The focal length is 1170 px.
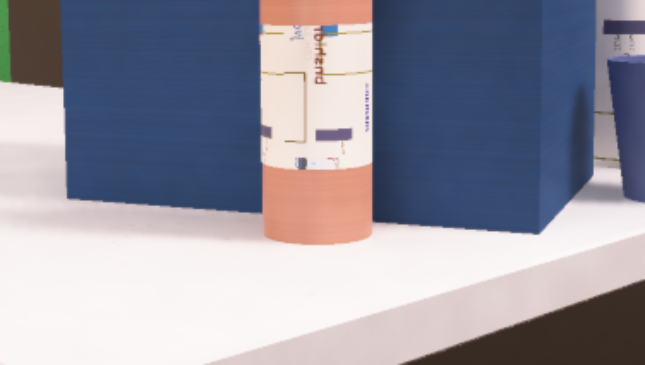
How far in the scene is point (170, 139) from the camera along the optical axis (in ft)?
2.34

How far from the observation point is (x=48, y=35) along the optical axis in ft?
6.90

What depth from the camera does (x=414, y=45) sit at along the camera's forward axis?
0.65 m

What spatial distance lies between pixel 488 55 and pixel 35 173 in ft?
1.21

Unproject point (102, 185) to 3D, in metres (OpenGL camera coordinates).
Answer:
(-0.140, -0.002, -0.736)

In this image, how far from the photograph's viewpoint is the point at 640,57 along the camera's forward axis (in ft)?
2.52

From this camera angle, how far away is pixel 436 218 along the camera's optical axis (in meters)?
0.66

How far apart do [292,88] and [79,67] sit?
0.607 feet

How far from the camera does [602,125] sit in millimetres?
852

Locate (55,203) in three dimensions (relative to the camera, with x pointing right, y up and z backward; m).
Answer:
(-0.169, -0.013, -0.734)

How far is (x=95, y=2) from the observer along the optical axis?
28.21 inches

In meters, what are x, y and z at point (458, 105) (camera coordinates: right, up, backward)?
(0.074, 0.042, -0.646)

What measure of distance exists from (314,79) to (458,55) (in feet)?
0.29

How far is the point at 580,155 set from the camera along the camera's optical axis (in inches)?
30.28

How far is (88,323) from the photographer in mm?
480

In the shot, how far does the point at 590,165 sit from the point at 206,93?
0.919 ft
